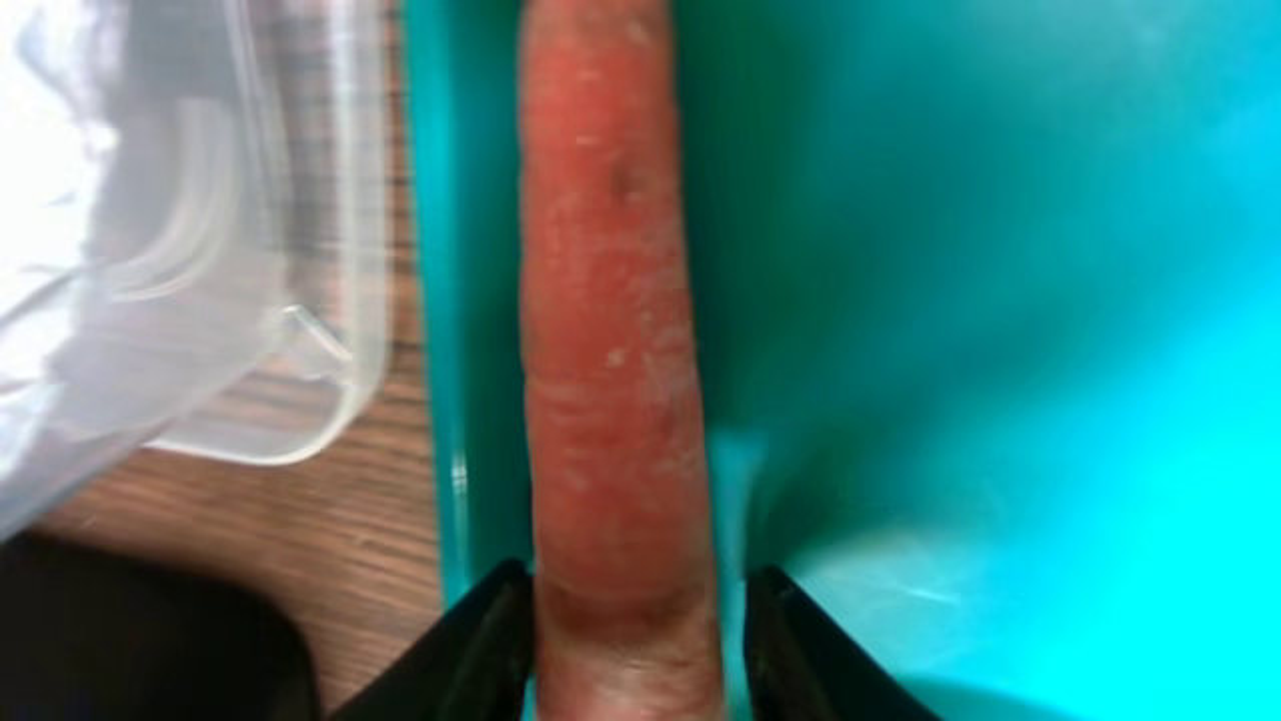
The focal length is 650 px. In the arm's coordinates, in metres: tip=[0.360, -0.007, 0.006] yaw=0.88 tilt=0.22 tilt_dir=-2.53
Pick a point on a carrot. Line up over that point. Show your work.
Carrot: pixel (625, 579)
Spot straight below the gripper: (636, 592)
Gap right in the picture ≈ 0.002 m
Gap up in the picture ≈ 0.015 m
Picture right, in the arm's axes = (cos(yaw), sin(yaw)) = (cos(0.88), sin(0.88)) = (0.637, 0.771)
Picture up, in the arm's axes = (-sin(yaw), cos(yaw)) = (-0.771, 0.637)
Move = gap right * picture right + gap up * picture up = 0.002 * (0.637, 0.771) + 0.015 * (-0.771, 0.637) = (-0.010, 0.011) m
New position = tip + move = (0.360, -0.007) + (-0.010, 0.011) = (0.350, 0.004) m
Length of the move = sqrt((-0.010)^2 + 0.011^2) = 0.015 m
Lined up before moving (within 0.02 m)? 0.015 < 0.02, so yes
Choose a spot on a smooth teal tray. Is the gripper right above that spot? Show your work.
Smooth teal tray: pixel (985, 167)
Spot straight below the gripper: (636, 592)
Gap right in the picture ≈ 0.037 m
Gap up in the picture ≈ 0.060 m
Picture right, in the arm's axes = (cos(yaw), sin(yaw)) = (cos(0.88), sin(0.88)) = (0.637, 0.771)
Picture up, in the arm's axes = (-sin(yaw), cos(yaw)) = (-0.771, 0.637)
Move = gap right * picture right + gap up * picture up = 0.037 * (0.637, 0.771) + 0.060 * (-0.771, 0.637) = (-0.023, 0.067) m
New position = tip + move = (0.360, -0.007) + (-0.023, 0.067) = (0.337, 0.060) m
Length of the move = sqrt((-0.023)^2 + 0.067^2) = 0.071 m
Lined up (within 0.02 m)? 0.071 >= 0.02, so no
